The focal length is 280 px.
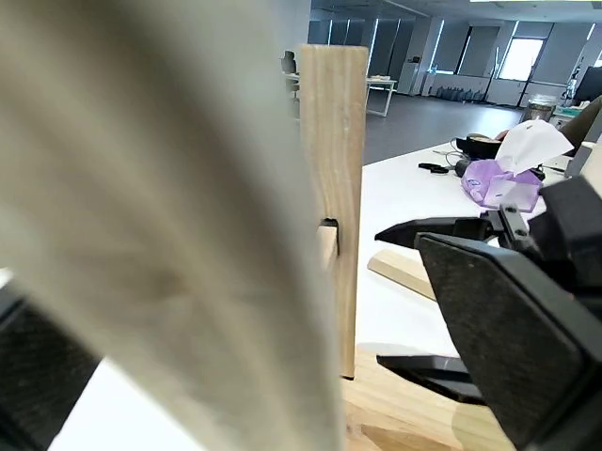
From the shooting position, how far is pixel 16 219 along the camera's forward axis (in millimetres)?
67

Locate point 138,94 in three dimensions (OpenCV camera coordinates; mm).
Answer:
(-37, -33, 67)

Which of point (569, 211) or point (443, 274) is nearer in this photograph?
point (443, 274)

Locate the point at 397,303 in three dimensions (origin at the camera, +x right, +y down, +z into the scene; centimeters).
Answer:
(12.0, 8.1, 34.5)

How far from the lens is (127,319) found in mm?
62

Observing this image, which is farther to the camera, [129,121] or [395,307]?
[395,307]

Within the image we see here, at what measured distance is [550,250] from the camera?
14.4 cm

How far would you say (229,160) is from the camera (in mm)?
72

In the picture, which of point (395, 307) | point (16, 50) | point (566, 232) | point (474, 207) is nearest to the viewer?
point (16, 50)

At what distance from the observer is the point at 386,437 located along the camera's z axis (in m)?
0.211

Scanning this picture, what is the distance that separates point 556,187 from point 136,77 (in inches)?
7.26

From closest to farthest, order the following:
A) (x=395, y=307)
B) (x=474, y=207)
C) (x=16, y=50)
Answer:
(x=16, y=50), (x=395, y=307), (x=474, y=207)

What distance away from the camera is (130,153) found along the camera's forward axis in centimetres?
6.7

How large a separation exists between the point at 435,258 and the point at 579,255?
0.348 ft

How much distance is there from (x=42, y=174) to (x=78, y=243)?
18 millimetres

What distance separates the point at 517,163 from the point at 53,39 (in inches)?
33.10

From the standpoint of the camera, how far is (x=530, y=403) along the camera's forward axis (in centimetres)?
4.9

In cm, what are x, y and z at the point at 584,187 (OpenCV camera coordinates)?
(13.5, -2.3, 13.3)

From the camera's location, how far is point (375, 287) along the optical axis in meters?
0.368

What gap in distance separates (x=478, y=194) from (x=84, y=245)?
2.674 feet

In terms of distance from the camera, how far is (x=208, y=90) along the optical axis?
71mm

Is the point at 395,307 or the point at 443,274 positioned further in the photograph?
the point at 395,307
